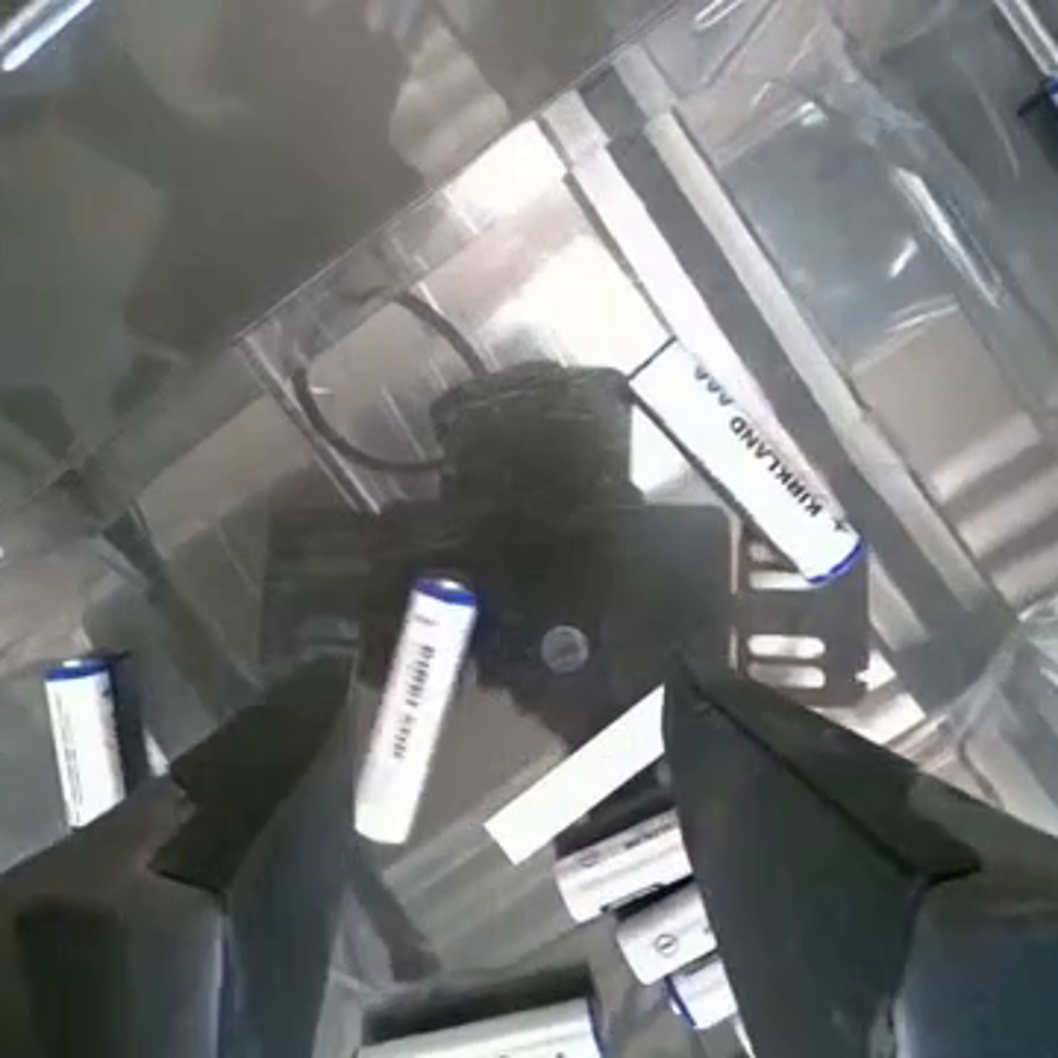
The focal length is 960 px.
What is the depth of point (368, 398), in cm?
16.0
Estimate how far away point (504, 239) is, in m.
0.155
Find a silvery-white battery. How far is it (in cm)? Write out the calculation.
Pixel: (407, 706)
Endpoints: (376, 843), (450, 577)
Apparent size = √((450 − 376)² + (843 − 577)²) = 276 px
Actual size ≈ 4.8 cm
Depth = focal length × actual size / apparent size = 960 × 4.8 / 276 = 16.7 cm
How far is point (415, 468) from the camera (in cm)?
16.0
